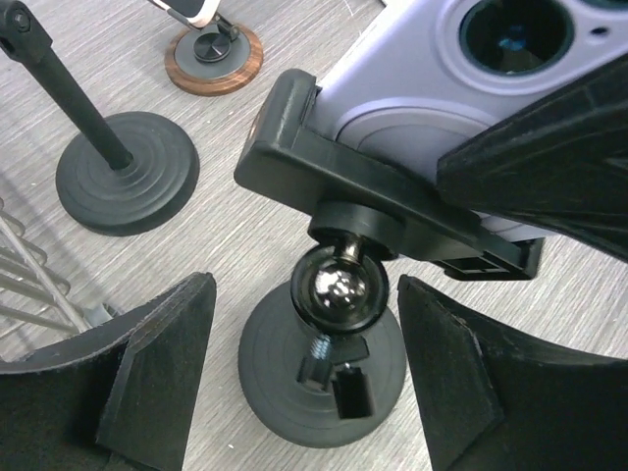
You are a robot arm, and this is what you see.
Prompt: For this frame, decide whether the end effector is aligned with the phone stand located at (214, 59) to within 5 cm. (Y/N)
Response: N.

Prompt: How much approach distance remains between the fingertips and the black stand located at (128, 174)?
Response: 15 cm.

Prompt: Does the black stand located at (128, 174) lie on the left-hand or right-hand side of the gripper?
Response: Left.

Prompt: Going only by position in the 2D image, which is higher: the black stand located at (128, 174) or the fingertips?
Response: The black stand located at (128, 174).

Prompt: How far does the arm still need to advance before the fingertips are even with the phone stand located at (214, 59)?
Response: 27 cm.

